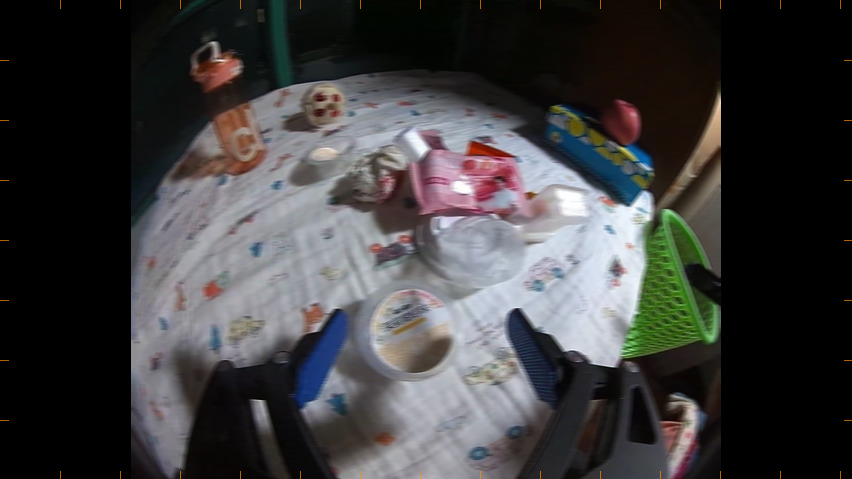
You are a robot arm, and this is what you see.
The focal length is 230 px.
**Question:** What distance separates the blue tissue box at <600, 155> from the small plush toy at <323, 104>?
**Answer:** 19.2 inches

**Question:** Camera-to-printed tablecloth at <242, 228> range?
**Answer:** 8.3 inches

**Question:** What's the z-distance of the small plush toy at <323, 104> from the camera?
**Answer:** 11.8 inches

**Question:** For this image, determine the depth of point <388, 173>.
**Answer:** 8.4 inches

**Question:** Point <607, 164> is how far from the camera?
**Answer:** 11.1 inches

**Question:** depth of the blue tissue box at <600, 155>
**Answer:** 11.2 inches

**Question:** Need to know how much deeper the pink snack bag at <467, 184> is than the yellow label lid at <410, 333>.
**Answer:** 3.1 inches

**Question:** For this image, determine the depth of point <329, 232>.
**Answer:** 8.6 inches

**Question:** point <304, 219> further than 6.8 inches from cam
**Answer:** yep

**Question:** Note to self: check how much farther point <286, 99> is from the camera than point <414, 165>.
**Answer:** 6.3 inches

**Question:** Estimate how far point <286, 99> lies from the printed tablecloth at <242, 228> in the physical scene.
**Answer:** 15.2 inches

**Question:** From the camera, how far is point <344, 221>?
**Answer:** 9.0 inches

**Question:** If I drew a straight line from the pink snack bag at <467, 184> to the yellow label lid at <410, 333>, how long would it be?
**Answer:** 6.1 inches

